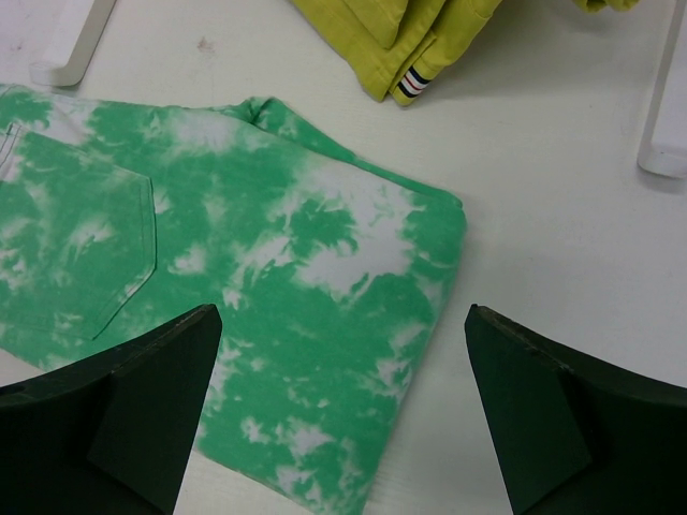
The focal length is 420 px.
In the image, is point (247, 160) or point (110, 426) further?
point (247, 160)

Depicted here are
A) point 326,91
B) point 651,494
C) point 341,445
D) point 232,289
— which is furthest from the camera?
point 326,91

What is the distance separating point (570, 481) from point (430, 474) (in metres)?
0.227

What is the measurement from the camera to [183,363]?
0.383ft

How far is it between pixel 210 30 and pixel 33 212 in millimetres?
217

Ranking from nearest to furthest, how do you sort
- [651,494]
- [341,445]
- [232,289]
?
1. [651,494]
2. [341,445]
3. [232,289]

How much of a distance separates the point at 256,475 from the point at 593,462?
246mm

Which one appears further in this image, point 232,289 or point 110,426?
point 232,289

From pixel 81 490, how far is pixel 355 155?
11.53 inches

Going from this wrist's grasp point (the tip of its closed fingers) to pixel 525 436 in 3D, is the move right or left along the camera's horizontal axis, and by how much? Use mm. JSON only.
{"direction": "right", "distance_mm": 44}

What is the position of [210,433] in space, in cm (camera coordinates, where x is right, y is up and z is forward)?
(-8.7, -12.0, 28.3)

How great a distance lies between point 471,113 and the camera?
1.081 feet

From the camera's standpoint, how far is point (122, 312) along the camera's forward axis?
31.2 centimetres

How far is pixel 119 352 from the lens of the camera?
3.89 inches

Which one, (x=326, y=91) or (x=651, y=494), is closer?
(x=651, y=494)

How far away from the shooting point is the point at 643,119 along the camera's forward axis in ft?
1.016

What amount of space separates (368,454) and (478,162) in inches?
8.74

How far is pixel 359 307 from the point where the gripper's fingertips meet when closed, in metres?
0.143

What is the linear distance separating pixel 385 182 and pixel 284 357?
0.141 m

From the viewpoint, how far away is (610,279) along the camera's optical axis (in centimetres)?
29.0

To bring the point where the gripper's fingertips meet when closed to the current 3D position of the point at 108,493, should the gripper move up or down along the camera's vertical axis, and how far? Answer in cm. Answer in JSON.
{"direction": "down", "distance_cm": 2.6}

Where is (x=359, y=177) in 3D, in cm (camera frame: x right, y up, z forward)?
(1.4, 5.5, 29.8)

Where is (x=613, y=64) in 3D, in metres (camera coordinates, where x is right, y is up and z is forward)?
(0.210, 0.147, 0.321)

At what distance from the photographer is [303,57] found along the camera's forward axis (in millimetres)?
361

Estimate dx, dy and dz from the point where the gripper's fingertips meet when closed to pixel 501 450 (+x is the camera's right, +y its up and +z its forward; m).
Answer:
(0.044, -0.033, -0.034)

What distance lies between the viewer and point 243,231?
1.037 feet

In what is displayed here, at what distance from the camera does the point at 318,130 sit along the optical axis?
0.339 meters
